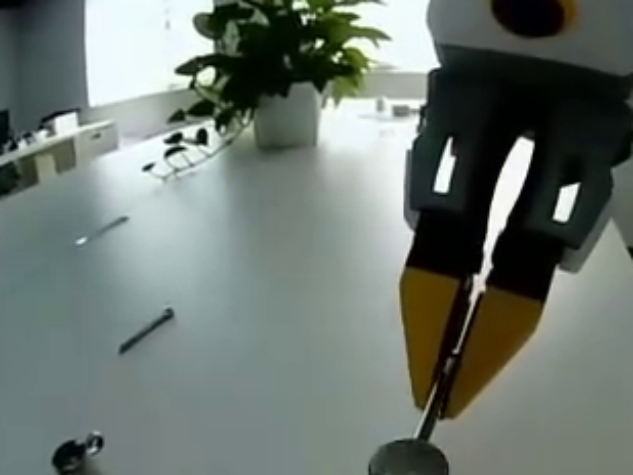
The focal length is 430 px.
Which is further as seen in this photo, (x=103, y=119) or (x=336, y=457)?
(x=103, y=119)

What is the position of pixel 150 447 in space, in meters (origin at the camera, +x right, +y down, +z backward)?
(-0.084, 0.096, -0.181)

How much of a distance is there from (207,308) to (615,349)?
272mm

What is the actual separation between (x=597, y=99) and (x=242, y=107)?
67.8 centimetres

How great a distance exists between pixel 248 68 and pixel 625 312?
2.355 feet

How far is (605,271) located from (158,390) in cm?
34.5

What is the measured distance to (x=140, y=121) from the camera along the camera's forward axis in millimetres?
3538

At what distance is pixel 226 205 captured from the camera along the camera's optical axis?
52.0 cm

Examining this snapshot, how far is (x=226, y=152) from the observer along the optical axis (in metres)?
0.87

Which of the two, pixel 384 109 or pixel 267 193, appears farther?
pixel 384 109

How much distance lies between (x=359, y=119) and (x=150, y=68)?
2.86 m

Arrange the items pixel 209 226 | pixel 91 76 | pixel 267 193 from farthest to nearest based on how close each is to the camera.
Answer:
pixel 91 76
pixel 267 193
pixel 209 226

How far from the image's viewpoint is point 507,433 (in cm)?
16.8

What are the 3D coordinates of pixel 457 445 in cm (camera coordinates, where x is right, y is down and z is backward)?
(6.0, 9.0, -16.6)

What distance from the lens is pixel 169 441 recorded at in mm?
185

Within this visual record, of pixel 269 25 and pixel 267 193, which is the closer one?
pixel 267 193

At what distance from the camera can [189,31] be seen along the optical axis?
118.97 inches

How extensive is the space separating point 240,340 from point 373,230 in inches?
7.66

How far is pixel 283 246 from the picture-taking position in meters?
0.39

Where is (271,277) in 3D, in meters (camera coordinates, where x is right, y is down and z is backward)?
(-0.035, 0.030, -0.332)

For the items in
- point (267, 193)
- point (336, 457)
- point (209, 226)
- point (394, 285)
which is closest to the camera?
point (336, 457)

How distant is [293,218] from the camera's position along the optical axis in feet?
1.49

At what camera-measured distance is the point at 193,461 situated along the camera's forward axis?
0.17 m
